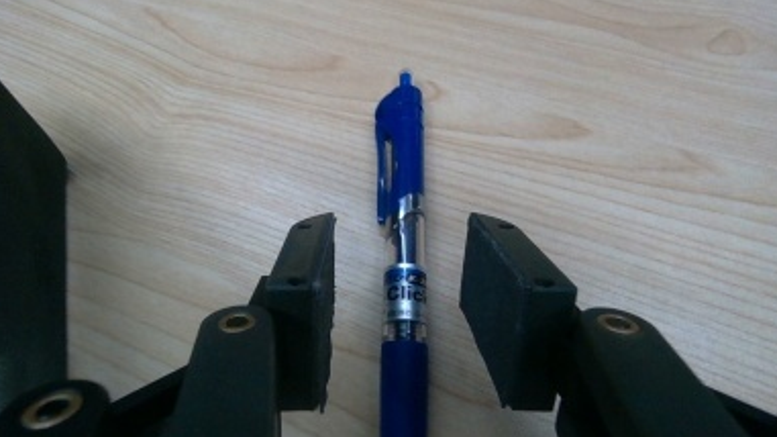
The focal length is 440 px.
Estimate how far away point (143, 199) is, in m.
0.148
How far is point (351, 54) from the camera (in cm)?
17.3
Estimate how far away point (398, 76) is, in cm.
16.5
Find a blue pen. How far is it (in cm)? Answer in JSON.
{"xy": [406, 117], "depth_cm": 14.2}
